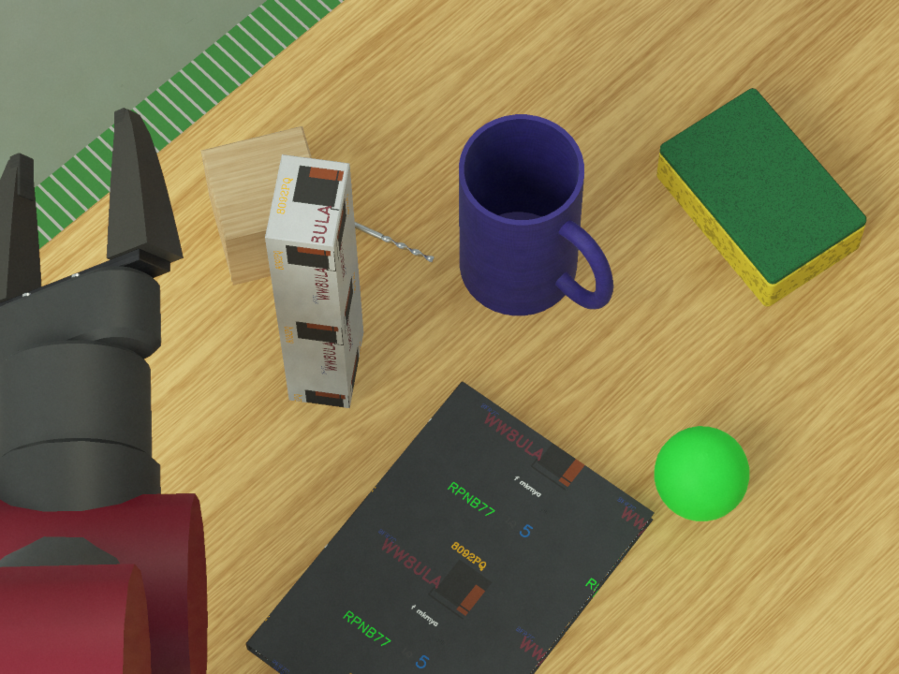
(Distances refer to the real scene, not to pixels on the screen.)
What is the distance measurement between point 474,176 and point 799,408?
0.747 feet

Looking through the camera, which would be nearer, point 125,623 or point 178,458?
point 125,623

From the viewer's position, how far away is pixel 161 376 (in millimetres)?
1581

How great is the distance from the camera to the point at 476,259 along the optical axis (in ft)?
5.095

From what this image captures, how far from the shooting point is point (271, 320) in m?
1.595

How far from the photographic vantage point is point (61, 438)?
130.7 cm

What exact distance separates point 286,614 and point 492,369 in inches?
7.49

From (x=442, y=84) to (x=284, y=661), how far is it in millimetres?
377

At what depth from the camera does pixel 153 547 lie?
4.168 ft

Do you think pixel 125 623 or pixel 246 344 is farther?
pixel 246 344

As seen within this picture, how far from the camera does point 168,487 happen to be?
1.552 meters

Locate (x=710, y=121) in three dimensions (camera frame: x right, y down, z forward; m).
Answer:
(0.152, -0.126, 1.608)

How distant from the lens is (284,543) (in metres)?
1.537

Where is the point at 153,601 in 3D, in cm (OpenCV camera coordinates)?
(-13.6, 12.1, 126.1)

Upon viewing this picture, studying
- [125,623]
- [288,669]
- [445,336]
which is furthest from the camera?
[445,336]

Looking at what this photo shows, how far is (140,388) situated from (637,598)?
1.097 feet

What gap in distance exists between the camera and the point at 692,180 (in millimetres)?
1591
